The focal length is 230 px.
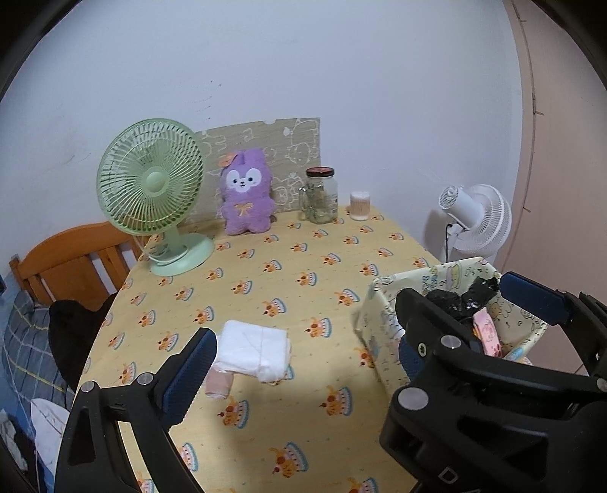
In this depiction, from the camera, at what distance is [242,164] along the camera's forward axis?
54.6 cm

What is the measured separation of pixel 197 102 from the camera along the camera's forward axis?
0.456m

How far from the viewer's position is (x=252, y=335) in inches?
11.02

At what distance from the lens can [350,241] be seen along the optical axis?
1.711 ft

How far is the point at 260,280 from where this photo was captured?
0.421 m

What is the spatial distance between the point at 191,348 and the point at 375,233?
52.5 centimetres

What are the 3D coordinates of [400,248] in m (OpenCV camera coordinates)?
(0.208, -0.037, 0.486)

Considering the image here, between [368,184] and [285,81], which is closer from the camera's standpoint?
[285,81]

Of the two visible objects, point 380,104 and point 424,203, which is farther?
point 424,203

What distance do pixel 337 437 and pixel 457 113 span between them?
3.266 ft

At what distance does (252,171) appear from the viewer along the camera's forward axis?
1.773ft

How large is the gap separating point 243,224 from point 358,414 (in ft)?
1.604

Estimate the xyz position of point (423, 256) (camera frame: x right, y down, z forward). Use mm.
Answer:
(252, -20, 459)

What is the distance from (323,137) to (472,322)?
1.925 feet

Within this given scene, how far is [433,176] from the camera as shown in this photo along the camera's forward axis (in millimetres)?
725

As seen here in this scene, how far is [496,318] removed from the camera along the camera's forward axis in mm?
238

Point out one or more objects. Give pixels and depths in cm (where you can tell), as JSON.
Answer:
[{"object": "yellow tablecloth", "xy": [273, 288], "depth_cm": 40.1}, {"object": "folded white cloth", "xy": [256, 351], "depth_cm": 26.0}, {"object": "small pink roll", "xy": [219, 386], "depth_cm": 24.4}, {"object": "wooden bed headboard", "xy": [72, 262]}, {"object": "green desk fan", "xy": [152, 186], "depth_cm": 30.9}, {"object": "glass jar", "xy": [321, 195]}]

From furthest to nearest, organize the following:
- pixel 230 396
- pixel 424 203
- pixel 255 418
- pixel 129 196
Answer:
pixel 424 203 → pixel 129 196 → pixel 230 396 → pixel 255 418
